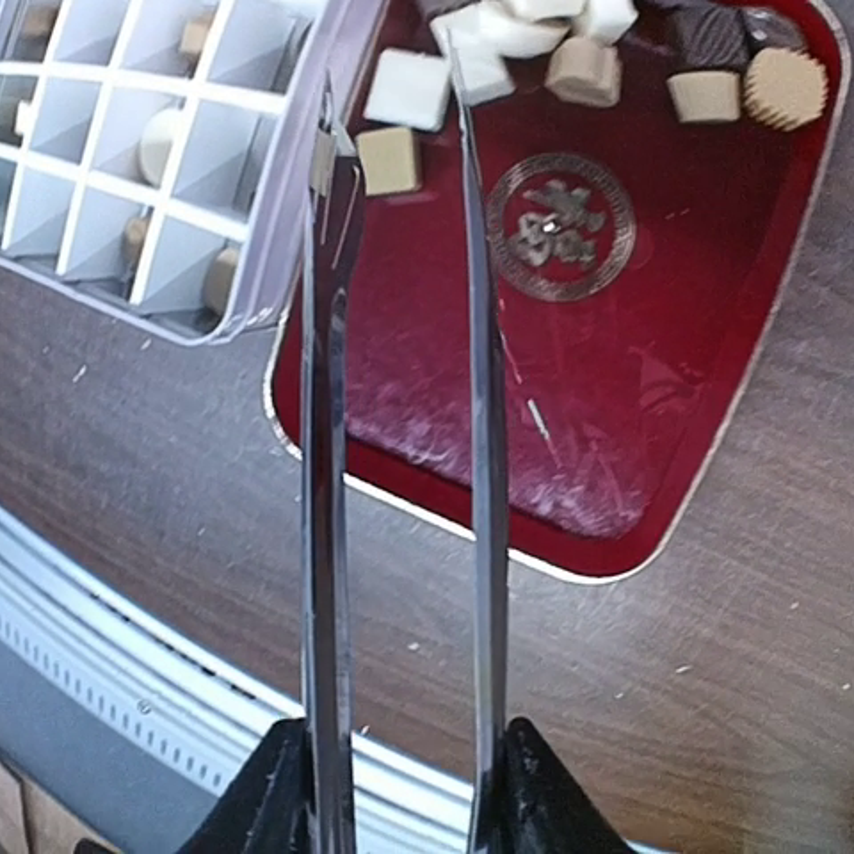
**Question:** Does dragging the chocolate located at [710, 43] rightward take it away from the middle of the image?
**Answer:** Yes.

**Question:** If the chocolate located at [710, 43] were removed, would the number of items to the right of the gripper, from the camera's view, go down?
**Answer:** Yes.

